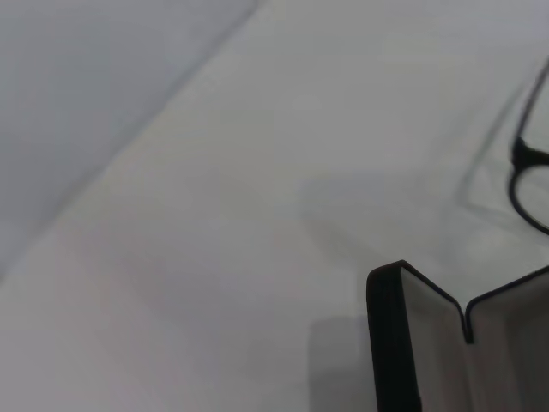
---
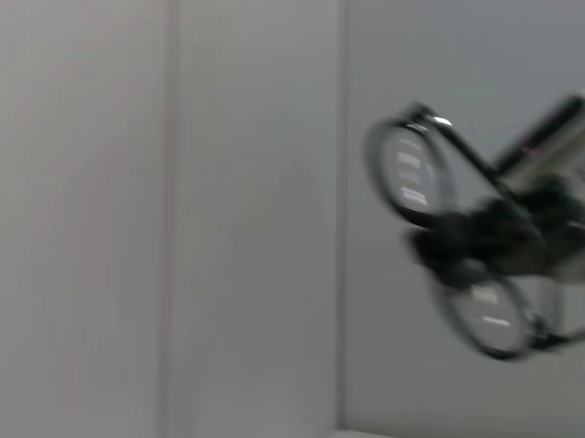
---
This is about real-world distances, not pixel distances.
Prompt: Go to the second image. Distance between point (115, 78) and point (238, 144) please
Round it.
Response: 18 cm

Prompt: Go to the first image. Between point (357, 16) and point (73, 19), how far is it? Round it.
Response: 19 cm

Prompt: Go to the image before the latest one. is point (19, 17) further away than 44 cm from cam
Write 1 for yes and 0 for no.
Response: 0

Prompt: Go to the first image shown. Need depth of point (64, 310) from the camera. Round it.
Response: 28 cm

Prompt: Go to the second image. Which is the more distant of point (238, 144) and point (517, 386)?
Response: Point (517, 386)

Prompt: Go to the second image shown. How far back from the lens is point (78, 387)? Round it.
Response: 42 cm

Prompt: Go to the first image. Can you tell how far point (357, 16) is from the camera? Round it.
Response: 37 cm

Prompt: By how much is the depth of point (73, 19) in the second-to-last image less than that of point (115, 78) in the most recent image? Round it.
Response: 17 cm

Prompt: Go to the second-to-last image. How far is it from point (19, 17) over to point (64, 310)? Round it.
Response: 15 cm

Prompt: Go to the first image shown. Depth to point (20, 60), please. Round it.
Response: 27 cm

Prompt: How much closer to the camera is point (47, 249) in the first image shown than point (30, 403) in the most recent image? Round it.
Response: 8 cm

